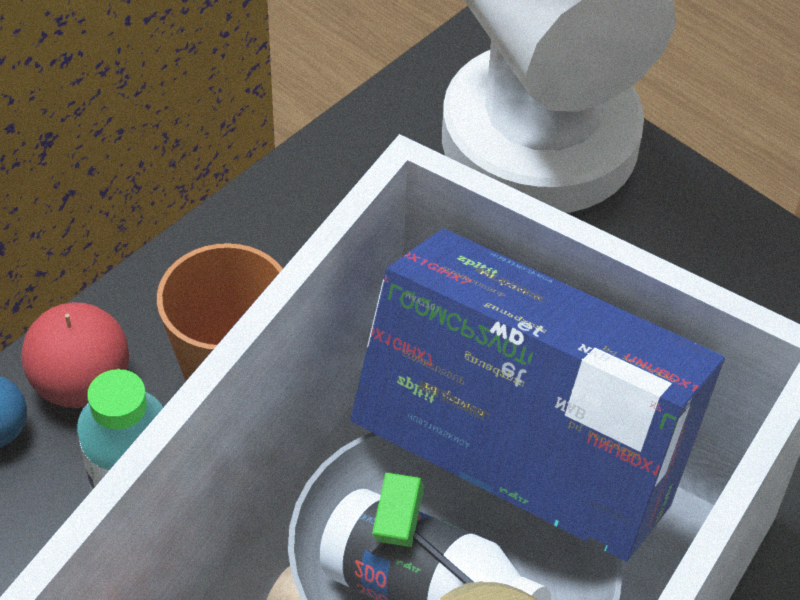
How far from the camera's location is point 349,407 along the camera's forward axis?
3.383 ft

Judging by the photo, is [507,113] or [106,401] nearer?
[106,401]

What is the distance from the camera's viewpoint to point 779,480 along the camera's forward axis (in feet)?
2.95

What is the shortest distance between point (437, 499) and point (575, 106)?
0.881 feet

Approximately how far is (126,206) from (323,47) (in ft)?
2.67

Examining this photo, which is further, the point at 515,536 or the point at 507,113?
the point at 507,113

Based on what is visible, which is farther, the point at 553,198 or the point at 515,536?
the point at 553,198

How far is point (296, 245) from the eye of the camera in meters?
1.11

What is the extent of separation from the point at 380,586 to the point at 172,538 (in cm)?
10.8

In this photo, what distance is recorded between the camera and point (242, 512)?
95.0cm

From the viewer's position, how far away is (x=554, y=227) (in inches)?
35.52

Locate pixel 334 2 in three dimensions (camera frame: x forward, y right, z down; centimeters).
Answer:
(230.0, -8.7, -39.6)

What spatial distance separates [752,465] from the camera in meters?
0.82

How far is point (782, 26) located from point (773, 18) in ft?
0.06

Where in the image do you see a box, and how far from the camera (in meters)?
[533,390], 0.861 meters

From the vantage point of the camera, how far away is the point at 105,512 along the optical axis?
2.598 feet

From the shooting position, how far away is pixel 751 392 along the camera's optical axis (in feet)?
2.97

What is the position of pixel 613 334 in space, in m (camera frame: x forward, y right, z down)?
(0.868, 0.107, 0.017)
